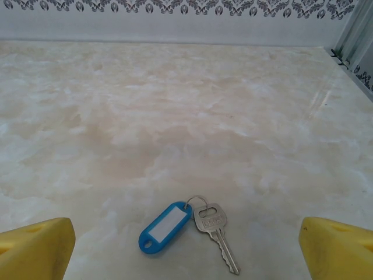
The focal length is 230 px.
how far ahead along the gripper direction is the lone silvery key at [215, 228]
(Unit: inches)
2.4 inches along the approach axis.

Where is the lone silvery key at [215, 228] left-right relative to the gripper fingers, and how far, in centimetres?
Approximately 2.1 centimetres right.

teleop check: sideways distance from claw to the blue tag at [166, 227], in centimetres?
1.6 centimetres left, more or less.

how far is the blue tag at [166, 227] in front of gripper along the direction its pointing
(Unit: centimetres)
5.8 centimetres forward.

